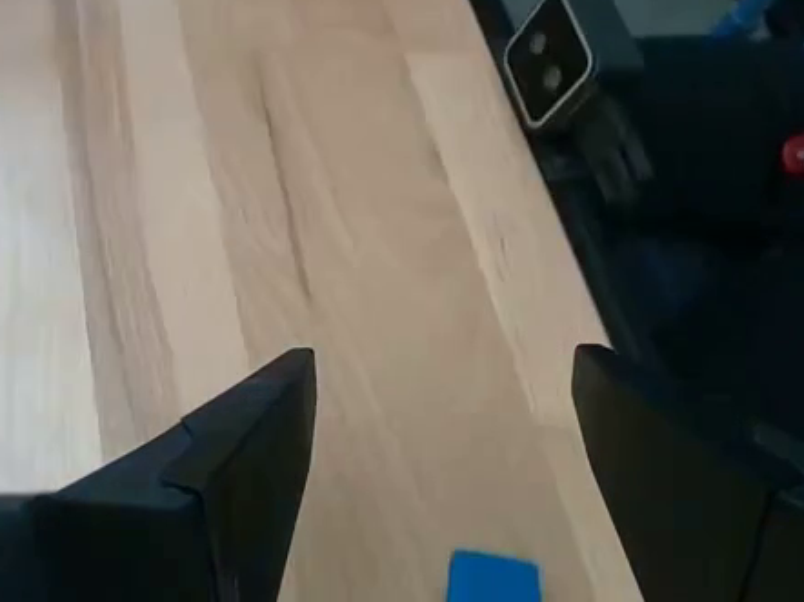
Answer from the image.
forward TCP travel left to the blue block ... 4.4 cm
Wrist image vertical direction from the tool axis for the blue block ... Down
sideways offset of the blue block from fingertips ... 2.3 cm to the right
